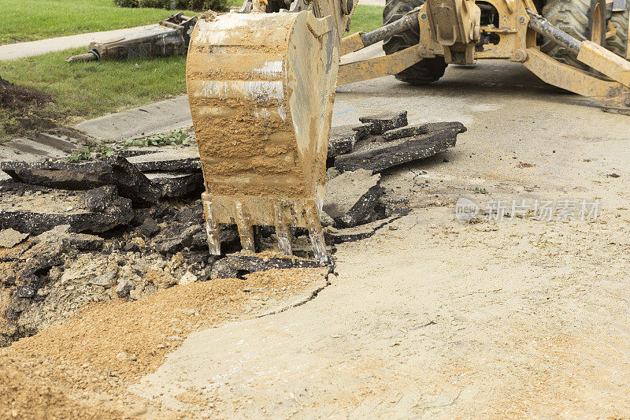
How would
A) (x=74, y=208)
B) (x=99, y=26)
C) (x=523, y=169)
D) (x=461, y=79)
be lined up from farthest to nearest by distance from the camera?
(x=99, y=26), (x=461, y=79), (x=523, y=169), (x=74, y=208)

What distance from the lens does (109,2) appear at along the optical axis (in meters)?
39.6

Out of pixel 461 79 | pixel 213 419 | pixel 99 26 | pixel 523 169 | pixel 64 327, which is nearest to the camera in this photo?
pixel 213 419

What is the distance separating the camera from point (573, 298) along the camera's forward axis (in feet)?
24.3

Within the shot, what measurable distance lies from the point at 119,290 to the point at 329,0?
4.28 meters

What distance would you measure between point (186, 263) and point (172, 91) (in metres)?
12.9

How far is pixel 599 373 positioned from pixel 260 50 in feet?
9.82

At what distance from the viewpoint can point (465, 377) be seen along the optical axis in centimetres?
601

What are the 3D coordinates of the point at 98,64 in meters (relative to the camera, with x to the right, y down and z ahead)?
(-3.78, -2.55, 22.50)

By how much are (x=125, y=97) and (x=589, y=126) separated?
746 centimetres

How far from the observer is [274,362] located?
6.37m

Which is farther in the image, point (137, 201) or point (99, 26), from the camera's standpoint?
point (99, 26)

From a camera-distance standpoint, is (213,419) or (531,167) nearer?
(213,419)

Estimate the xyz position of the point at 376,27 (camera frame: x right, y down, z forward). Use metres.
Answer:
(1.66, -4.96, 34.91)

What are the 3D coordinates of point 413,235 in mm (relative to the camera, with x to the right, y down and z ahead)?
(757, 195, 9930)

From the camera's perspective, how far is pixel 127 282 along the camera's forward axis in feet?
27.7

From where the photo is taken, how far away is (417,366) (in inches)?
244

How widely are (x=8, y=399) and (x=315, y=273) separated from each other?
3.32 m

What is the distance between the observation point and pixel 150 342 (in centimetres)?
690

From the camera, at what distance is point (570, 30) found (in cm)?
1908

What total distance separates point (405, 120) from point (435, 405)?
33.9 feet

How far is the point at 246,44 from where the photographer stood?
7.87 meters

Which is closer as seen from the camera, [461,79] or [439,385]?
[439,385]
